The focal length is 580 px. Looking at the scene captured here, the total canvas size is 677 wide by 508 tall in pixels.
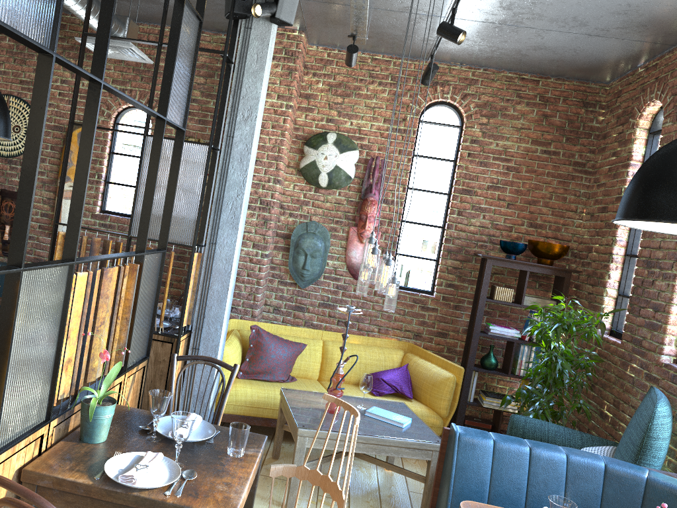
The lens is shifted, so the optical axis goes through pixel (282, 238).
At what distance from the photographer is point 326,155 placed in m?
5.25

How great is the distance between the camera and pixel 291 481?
345 cm

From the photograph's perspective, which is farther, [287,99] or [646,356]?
[287,99]

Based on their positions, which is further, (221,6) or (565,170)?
(565,170)

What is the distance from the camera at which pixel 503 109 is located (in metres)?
5.21

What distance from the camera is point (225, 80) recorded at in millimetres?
3962

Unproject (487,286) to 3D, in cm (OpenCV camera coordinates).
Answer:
(173, 40, 492)

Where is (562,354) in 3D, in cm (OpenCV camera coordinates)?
(191, 79, 397)

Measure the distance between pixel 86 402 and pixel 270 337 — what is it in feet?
8.32

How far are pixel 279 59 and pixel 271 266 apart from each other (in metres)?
1.87

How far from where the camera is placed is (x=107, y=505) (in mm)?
1956

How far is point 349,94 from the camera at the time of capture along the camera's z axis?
5.36 metres

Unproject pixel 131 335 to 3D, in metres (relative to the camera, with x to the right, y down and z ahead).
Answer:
(-0.74, 0.48, 2.87)

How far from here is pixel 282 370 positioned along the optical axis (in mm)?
4691

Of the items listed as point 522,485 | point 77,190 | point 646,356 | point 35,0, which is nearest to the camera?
point 35,0

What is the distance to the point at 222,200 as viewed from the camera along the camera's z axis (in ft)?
13.1

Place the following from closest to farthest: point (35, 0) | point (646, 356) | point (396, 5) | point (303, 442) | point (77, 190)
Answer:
point (35, 0) < point (77, 190) < point (303, 442) < point (646, 356) < point (396, 5)

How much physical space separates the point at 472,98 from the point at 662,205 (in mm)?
3955

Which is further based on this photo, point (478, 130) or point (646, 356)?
point (478, 130)

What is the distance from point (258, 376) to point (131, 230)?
5.33 ft

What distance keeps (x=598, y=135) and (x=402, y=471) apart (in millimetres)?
3424

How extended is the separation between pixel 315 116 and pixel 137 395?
3.19 m

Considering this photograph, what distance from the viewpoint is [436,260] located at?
5.39m
